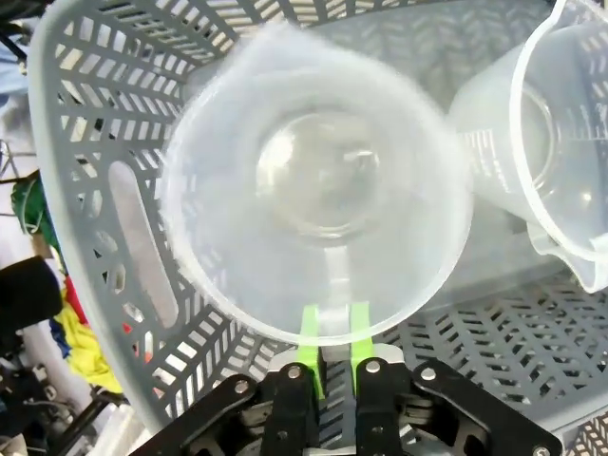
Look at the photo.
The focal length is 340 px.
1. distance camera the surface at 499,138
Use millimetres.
The depth of the surface at 499,138 is 104 mm.
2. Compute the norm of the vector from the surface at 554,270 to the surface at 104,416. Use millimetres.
The actual distance between the surface at 554,270 and the surface at 104,416 is close to 1992 mm.
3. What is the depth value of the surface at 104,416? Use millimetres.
Seen from the camera, the surface at 104,416 lies at a depth of 1427 mm.
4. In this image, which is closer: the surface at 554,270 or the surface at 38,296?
Between the surface at 554,270 and the surface at 38,296, the one more in the foreground is the surface at 554,270.
